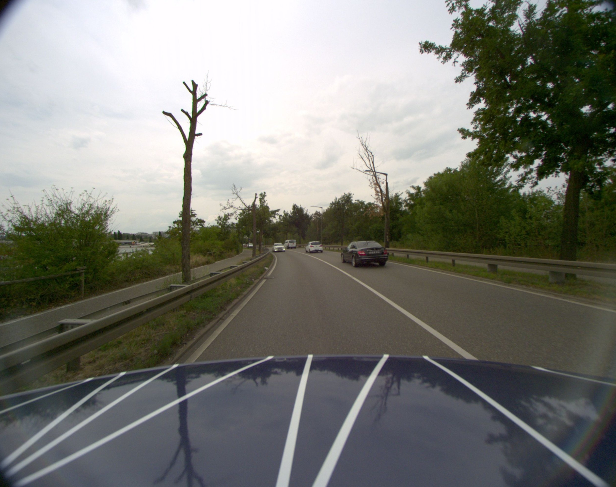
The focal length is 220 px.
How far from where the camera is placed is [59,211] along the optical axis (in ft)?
19.5

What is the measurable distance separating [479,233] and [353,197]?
51.2ft

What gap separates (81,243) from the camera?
623cm

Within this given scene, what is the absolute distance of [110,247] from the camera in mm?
7008

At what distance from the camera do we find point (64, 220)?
550cm

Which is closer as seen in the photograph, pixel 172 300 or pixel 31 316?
pixel 172 300

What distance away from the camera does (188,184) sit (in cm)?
562

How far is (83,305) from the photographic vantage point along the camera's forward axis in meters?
5.83

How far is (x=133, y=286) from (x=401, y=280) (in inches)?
409

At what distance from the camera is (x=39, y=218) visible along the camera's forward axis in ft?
17.4

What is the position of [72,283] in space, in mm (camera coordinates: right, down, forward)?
(-6081, 1020, 5885)

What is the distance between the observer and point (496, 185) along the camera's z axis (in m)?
15.4

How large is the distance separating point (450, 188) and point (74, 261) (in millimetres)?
21172

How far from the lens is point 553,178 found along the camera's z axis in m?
7.71

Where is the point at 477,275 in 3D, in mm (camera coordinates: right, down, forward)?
(7554, 1410, 9878)

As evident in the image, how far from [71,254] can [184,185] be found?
12.8 feet

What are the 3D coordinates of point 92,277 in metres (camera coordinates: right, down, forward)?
(-6.30, 1.01, 6.66)

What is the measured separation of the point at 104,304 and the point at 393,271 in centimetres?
1074

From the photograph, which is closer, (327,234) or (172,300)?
(172,300)

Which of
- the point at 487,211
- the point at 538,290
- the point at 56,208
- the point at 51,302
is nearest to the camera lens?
the point at 51,302

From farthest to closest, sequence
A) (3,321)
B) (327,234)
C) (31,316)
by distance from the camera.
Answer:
(327,234)
(31,316)
(3,321)

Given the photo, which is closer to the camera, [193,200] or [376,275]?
[193,200]

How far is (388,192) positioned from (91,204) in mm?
17748
